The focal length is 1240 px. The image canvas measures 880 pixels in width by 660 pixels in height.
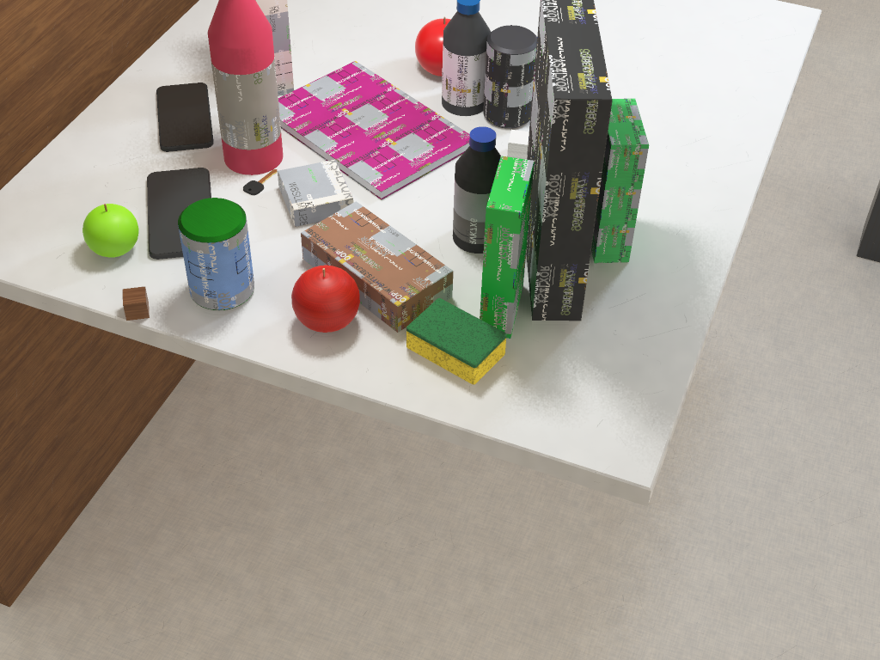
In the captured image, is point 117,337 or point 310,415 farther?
point 310,415

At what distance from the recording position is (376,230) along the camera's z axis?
1438mm

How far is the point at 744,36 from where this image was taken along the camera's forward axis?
71.87 inches

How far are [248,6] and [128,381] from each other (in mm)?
964

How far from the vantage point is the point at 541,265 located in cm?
133.9

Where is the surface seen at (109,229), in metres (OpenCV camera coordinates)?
(-0.379, -0.115, 1.418)

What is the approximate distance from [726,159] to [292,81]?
591 millimetres

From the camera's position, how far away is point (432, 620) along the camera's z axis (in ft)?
6.688

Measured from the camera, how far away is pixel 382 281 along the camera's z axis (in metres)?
1.378

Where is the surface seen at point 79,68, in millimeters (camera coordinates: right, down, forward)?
(-523, -380, 1796)

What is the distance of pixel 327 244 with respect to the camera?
1420mm

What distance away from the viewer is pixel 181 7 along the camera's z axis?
6.610 feet

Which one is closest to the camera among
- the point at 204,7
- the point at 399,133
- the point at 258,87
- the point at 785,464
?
the point at 258,87

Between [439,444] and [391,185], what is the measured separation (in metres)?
0.857

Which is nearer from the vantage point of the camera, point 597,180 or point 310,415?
point 597,180

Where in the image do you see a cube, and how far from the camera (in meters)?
[136, 303], 1.371 meters

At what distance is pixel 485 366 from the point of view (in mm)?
1327

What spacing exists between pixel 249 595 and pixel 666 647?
0.692 meters
